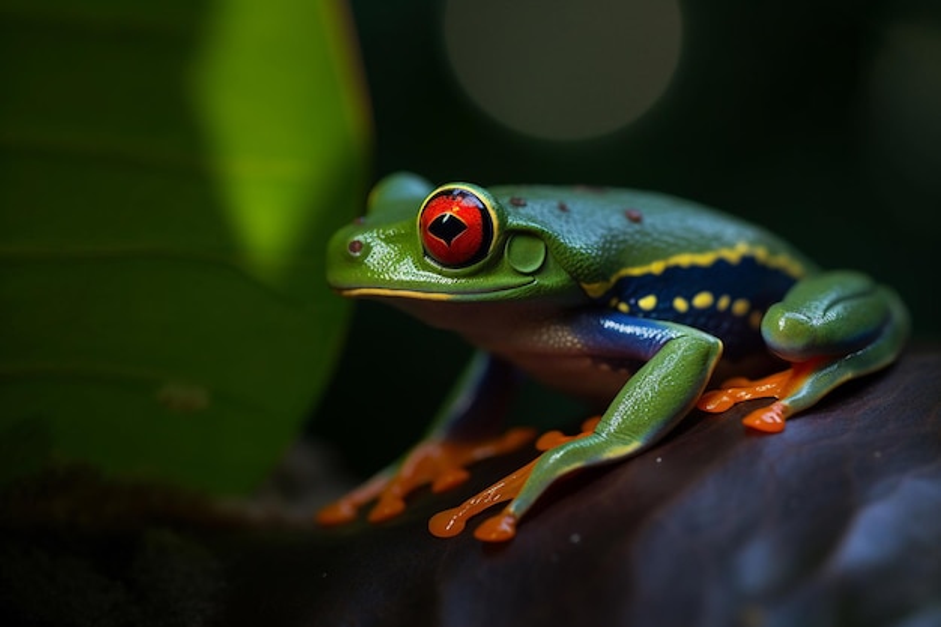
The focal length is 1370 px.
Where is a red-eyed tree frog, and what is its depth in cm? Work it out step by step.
Position in the image: (594, 322)
Edge pixels: (337, 290), (905, 318)
Apparent size = sqrt((905 - 337)**2 + (318 - 290)**2) = 569 px
True size ~ 5.3 cm
Distance from the camera = focal length * true size / apparent size = 1370 * 5.3 / 569 = 12.8 cm
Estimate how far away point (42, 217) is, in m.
0.122
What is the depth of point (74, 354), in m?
0.129
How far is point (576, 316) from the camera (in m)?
0.130
